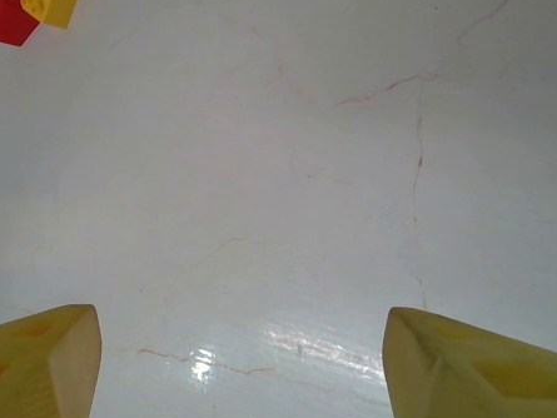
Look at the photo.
the red lego near (3, 21) L/R of the jaws	left
forward reach from the fingertips to the red lego near (3, 21)	11.6 inches
